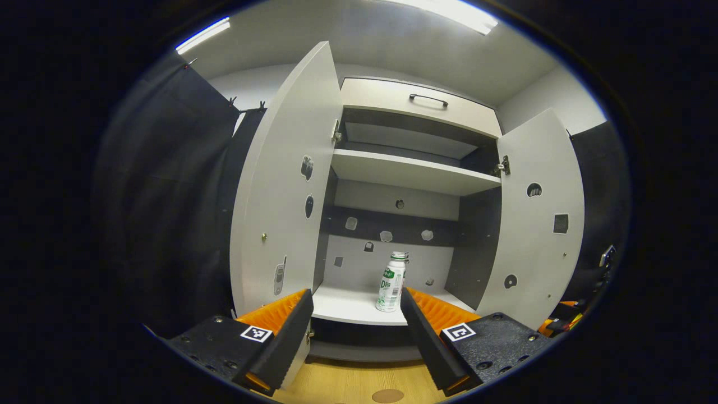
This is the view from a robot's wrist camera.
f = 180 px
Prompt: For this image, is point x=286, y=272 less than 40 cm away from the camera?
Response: yes

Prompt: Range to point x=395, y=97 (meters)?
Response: Close to 0.400 m.

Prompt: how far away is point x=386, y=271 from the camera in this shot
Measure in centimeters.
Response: I'd say 42.5 cm.

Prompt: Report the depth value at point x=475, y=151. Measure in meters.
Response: Around 0.514 m.

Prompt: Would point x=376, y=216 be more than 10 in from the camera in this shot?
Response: yes

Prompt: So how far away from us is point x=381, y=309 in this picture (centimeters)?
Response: About 41.4 cm from the camera.

